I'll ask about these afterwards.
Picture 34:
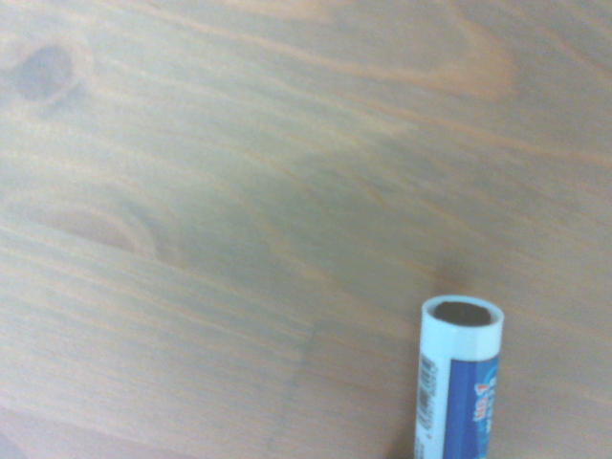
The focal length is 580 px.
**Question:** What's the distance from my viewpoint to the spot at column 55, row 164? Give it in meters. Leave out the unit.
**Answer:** 0.117

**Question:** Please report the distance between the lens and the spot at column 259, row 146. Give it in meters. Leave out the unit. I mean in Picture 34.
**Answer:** 0.119

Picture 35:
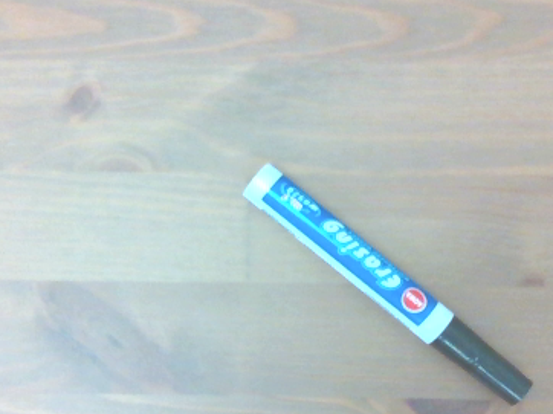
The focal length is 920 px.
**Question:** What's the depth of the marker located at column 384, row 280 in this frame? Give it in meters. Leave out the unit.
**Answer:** 0.358

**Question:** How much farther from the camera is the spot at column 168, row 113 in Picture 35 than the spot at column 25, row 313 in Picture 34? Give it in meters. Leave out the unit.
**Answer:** 0.255

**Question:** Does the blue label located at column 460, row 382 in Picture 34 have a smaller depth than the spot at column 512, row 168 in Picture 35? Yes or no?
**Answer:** yes

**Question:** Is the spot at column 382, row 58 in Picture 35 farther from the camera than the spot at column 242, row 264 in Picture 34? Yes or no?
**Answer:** yes

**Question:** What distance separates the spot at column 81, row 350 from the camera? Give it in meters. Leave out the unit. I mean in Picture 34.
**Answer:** 0.130

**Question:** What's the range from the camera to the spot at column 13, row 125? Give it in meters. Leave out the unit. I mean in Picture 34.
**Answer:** 0.114

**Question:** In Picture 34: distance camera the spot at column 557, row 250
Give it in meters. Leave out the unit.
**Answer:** 0.131

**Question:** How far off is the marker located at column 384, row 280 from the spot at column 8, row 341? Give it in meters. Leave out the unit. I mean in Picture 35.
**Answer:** 0.152

